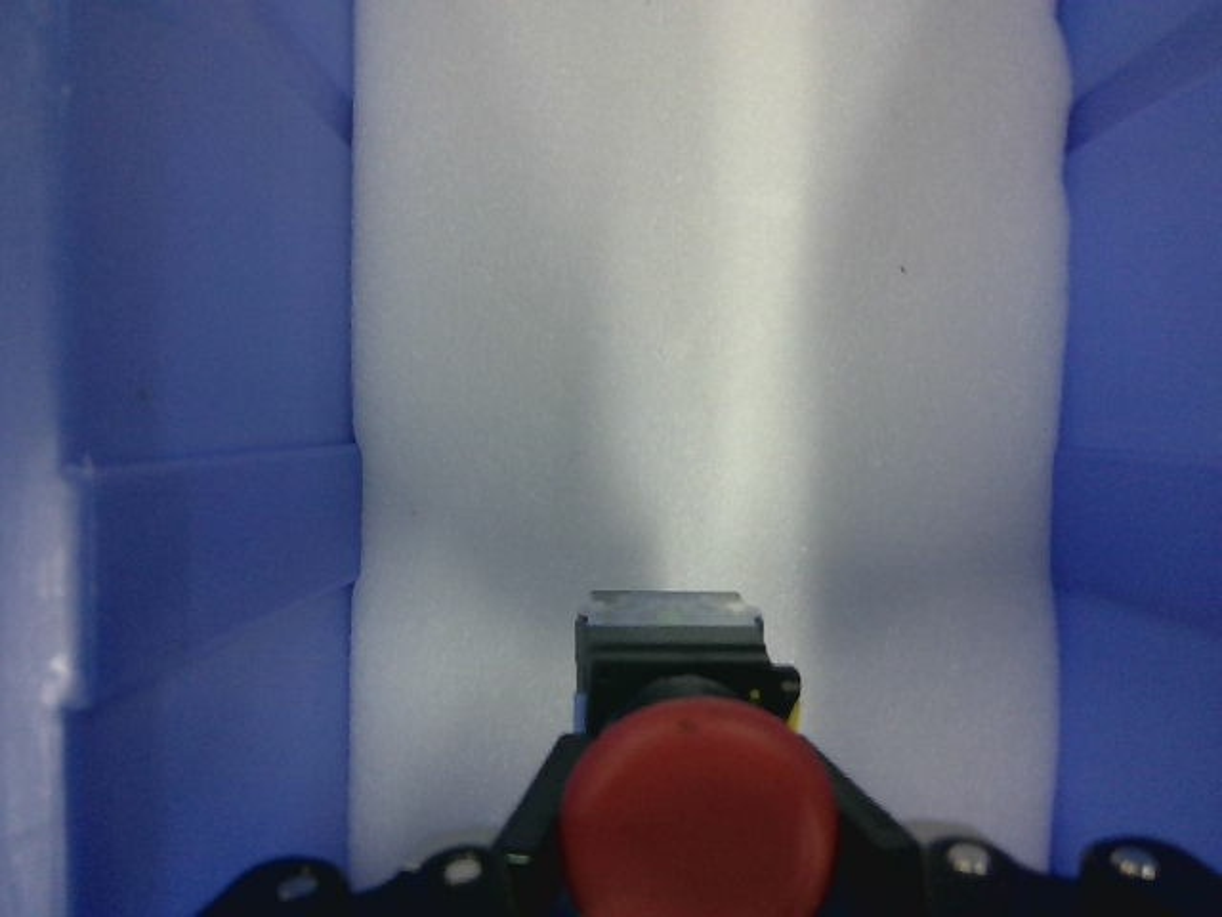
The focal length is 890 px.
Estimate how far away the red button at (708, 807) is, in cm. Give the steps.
Physical span ≈ 3.7 cm
Endpoints: (564, 807), (833, 807)
Apparent span = 833 - 564 = 269 px
Depth = focal length × physical span / apparent span = 890 × 3.7 / 269 = 12.2 cm
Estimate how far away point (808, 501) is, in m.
0.217
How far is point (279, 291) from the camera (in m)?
0.172
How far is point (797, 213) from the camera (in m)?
0.214
